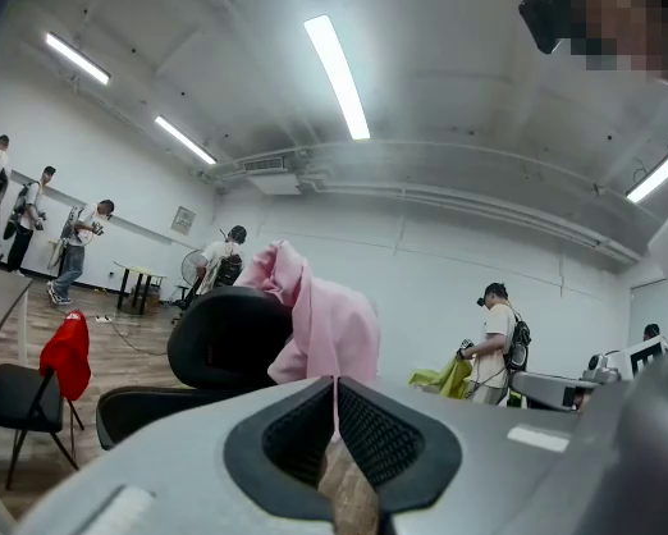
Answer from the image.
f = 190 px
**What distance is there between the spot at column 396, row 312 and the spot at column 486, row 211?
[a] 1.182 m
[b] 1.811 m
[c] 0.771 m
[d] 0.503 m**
[b]

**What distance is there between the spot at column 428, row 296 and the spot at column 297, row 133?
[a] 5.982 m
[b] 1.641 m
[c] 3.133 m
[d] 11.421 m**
[c]

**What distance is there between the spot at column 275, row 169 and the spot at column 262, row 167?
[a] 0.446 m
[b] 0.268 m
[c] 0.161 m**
[b]

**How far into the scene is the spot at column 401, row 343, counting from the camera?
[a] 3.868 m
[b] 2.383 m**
[b]

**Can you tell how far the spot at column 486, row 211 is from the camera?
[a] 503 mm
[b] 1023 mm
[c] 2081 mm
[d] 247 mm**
[c]

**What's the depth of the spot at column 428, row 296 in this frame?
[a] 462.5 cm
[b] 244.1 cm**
[b]

